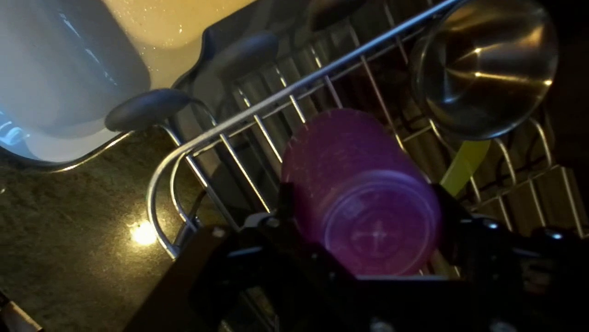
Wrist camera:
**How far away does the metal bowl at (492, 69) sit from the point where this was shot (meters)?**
The z-distance from the camera to the metal bowl at (492, 69) is 0.238 m.

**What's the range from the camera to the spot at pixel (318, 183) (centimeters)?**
In this image, the depth of the spot at pixel (318, 183) is roughly 14.5 cm.

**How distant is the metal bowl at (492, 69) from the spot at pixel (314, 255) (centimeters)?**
The direct distance between the spot at pixel (314, 255) and the metal bowl at (492, 69) works out to 21.6 cm.

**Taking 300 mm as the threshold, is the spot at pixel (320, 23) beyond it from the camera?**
no

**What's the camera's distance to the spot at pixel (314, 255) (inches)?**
Looking through the camera, the spot at pixel (314, 255) is about 3.8 in away.

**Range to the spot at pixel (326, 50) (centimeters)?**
The z-distance from the camera to the spot at pixel (326, 50) is 27.3 cm.

